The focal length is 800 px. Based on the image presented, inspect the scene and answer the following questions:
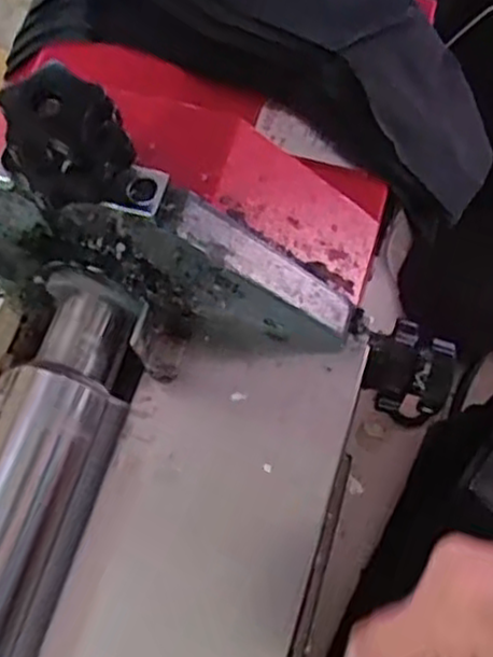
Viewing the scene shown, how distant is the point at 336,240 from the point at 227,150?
0.237 ft

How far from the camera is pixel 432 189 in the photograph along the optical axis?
0.415m

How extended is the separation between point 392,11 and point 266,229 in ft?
0.521

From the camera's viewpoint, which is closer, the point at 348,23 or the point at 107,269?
the point at 107,269

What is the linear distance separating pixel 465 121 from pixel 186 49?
15.8cm

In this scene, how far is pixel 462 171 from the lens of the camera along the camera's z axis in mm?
425

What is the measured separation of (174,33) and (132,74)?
3.2 cm

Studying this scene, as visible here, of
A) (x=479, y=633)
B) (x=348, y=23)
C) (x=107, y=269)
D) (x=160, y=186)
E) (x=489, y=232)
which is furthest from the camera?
(x=489, y=232)

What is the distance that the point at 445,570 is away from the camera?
0.270 meters

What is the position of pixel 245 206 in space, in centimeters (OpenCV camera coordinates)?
(0.0, -5.4, 34.6)

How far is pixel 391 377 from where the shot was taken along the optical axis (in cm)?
39.2

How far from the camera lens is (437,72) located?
1.356 ft

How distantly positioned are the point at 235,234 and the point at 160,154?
0.162ft

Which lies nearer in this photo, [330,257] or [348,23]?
[330,257]

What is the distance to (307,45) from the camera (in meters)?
0.408

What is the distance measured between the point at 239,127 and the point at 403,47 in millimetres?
124

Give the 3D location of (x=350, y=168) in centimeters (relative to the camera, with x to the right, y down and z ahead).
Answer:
(5.5, -8.4, 41.2)

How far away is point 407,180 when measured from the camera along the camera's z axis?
0.408 meters

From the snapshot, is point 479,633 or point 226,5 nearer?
point 479,633

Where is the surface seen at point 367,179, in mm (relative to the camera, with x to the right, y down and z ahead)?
(63, -78, 410)

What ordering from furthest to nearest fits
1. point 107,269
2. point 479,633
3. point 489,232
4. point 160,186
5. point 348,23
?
point 489,232 > point 348,23 > point 107,269 > point 160,186 > point 479,633

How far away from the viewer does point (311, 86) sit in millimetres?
411

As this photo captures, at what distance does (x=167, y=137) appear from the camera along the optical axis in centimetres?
34.5
